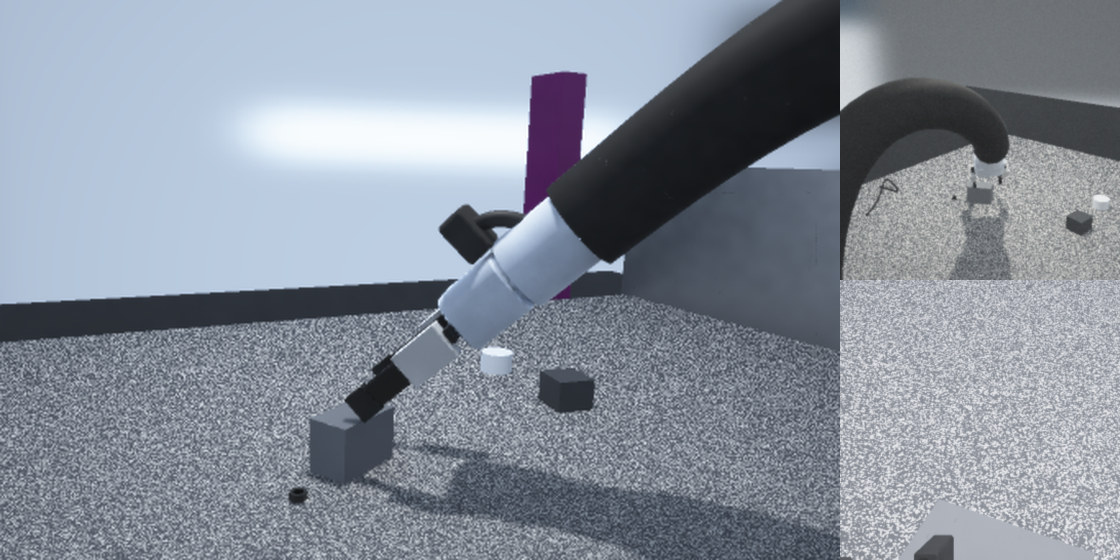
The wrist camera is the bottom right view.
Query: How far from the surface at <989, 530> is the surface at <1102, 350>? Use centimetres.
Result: Around 22.7 centimetres.
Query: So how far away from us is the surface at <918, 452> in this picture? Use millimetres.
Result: It's roughly 277 millimetres from the lens.
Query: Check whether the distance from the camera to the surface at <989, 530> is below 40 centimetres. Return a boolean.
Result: true
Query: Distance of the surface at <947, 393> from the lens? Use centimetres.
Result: Roughly 31.8 centimetres.
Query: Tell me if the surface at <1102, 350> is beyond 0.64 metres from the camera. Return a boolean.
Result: false
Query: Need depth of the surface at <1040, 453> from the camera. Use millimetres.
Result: Close to 273 millimetres.
